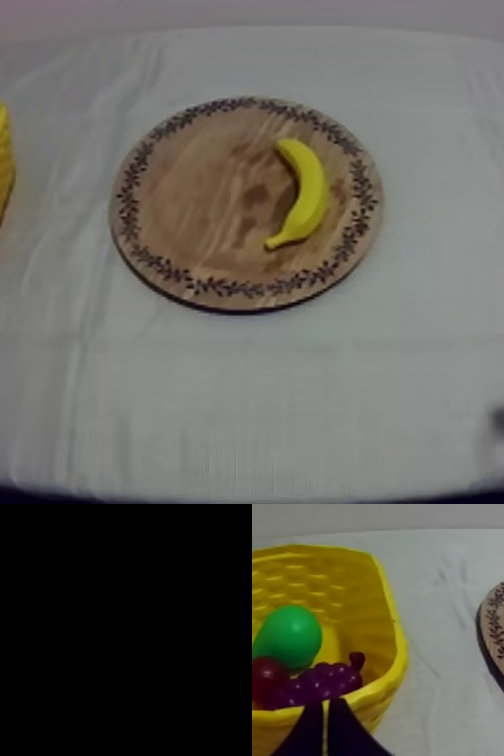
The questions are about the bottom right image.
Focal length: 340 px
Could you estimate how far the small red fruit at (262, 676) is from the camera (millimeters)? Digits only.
303
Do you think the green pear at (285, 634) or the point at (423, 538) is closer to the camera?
green pear at (285, 634)
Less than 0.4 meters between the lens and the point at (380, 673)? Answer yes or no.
yes
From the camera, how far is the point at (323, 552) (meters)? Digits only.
0.371
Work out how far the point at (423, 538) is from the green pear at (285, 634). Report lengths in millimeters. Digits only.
396
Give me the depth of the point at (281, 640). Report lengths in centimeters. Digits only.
33.1
